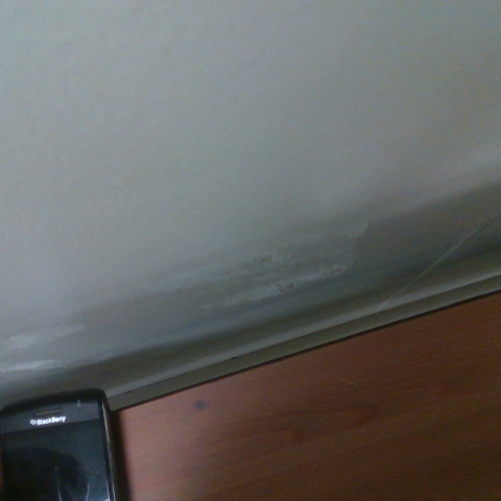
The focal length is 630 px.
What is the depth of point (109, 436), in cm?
31.7
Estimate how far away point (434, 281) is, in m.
0.325
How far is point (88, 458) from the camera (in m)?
0.314
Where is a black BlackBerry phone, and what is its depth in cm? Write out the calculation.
Position in the image: (58, 447)
Edge pixels: (0, 454), (110, 444)
Size in the image = sqrt((110 - 0)^2 + (454 - 444)^2) = 110 px
Actual size ≈ 5.5 cm
Distance from the camera = focal length * actual size / size in the image = 630 * 5.5 / 110 = 31.5 cm
